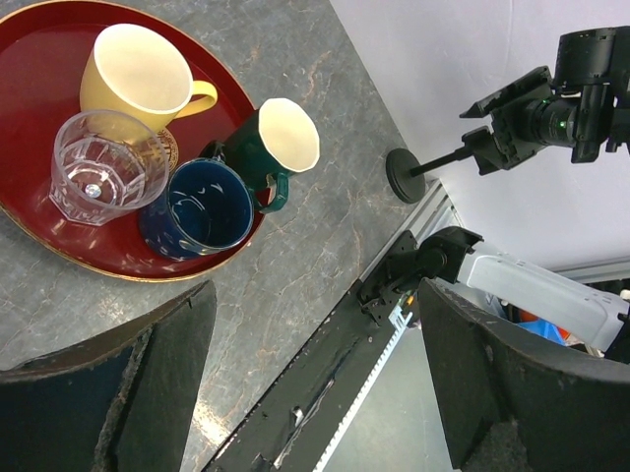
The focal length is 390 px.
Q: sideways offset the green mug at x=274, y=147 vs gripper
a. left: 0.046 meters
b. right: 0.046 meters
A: a. left: 0.046 meters
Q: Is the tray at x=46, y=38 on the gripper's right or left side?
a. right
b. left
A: b. left
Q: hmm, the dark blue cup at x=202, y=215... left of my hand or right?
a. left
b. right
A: a. left
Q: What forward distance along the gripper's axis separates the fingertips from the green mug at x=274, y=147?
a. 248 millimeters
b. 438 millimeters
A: a. 248 millimeters
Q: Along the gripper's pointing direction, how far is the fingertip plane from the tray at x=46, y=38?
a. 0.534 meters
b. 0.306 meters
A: b. 0.306 meters
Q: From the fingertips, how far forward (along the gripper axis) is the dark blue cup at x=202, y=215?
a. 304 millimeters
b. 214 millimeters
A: b. 214 millimeters
